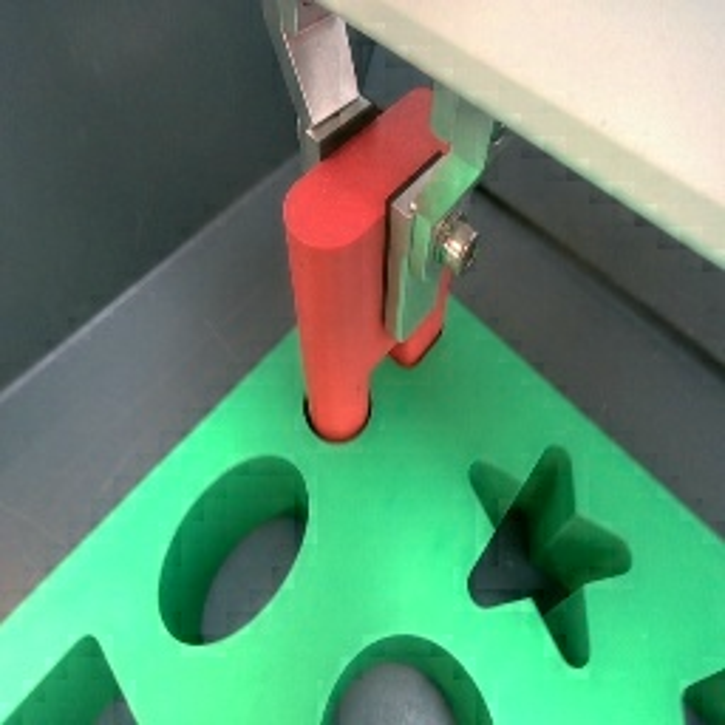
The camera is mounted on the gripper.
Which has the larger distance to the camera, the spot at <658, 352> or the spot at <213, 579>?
The spot at <658, 352>
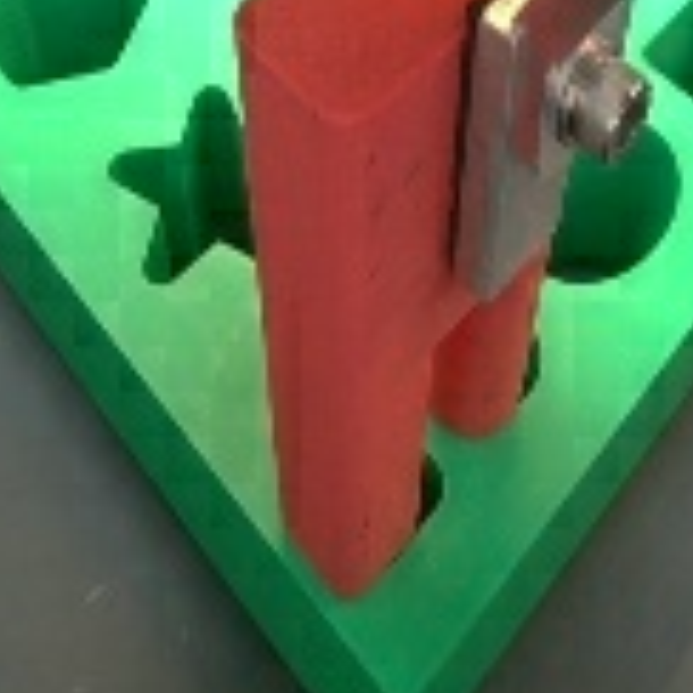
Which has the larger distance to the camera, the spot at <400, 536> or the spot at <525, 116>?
The spot at <400, 536>
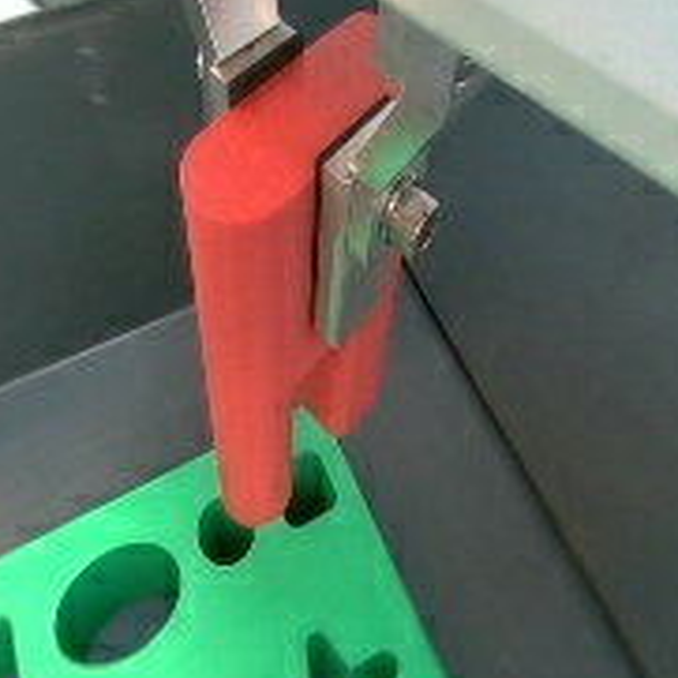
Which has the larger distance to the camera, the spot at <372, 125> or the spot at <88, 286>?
The spot at <88, 286>
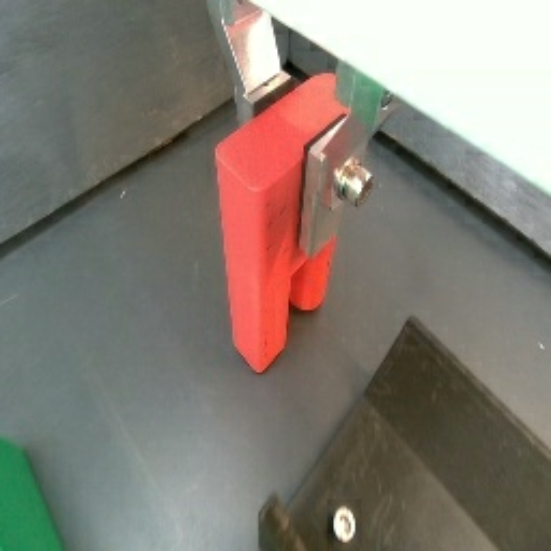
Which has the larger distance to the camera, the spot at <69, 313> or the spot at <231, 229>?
The spot at <69, 313>
